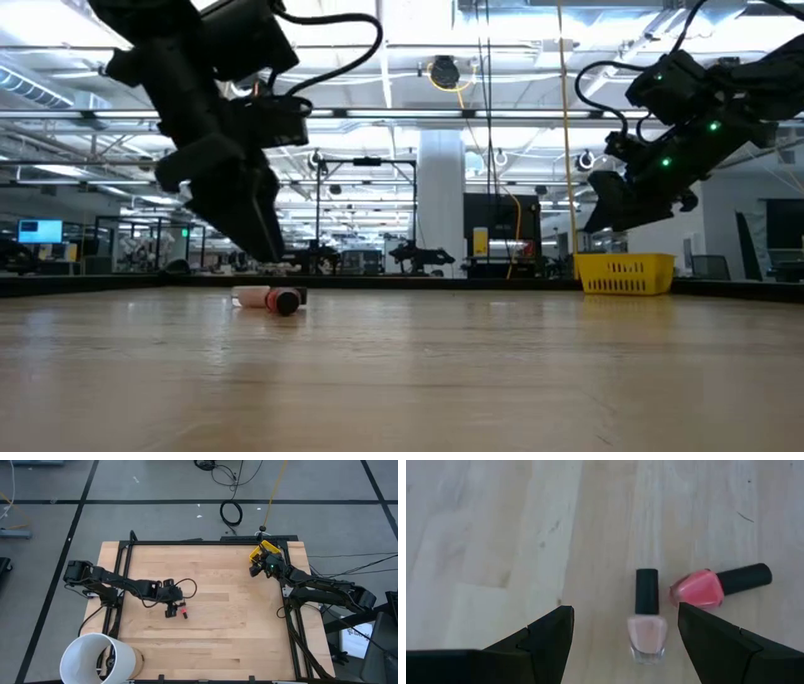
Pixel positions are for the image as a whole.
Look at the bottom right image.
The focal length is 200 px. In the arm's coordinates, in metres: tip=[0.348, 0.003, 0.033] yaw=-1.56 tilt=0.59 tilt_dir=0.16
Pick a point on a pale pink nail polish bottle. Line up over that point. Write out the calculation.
Pale pink nail polish bottle: pixel (646, 628)
Going straight down, the gripper lands at: (625, 612)
Offset right in the image ~ 0.013 m
Offset up in the image ~ -0.011 m
Image right, in the arm's axes = (cos(yaw), sin(yaw)) = (cos(-1.56), sin(-1.56)) = (0.011, -1.000)
Image up, in the arm's axes = (-sin(yaw), cos(yaw)) = (1.000, 0.011)
Move = offset right * image right + offset up * image up = 0.013 * (0.011, -1.000) + (-0.011) * (1.000, 0.011) = (-0.011, -0.013) m
New position = tip + move = (0.348, 0.003) + (-0.011, -0.013) = (0.337, -0.010) m
Distance to move = sqrt((-0.011)**2 + (-0.013)**2) = 0.017 m
Lined up before moving (within 0.02 m)? 0.017 < 0.02, so yes
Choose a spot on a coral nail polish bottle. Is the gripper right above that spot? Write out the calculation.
Coral nail polish bottle: pixel (705, 587)
Going straight down, the gripper lands at: (625, 612)
Offset right in the image ~ 0.051 m
Offset up in the image ~ 0.014 m
Image right, in the arm's axes = (cos(yaw), sin(yaw)) = (cos(-1.56), sin(-1.56)) = (0.011, -1.000)
Image up, in the arm's axes = (-sin(yaw), cos(yaw)) = (1.000, 0.011)
Move = offset right * image right + offset up * image up = 0.051 * (0.011, -1.000) + 0.014 * (1.000, 0.011) = (0.015, -0.051) m
New position = tip + move = (0.348, 0.003) + (0.015, -0.051) = (0.363, -0.048) m
Distance to move = sqrt(0.015**2 + (-0.051)**2) = 0.053 m
Lined up (within 0.02 m)? 0.053 >= 0.02, so no
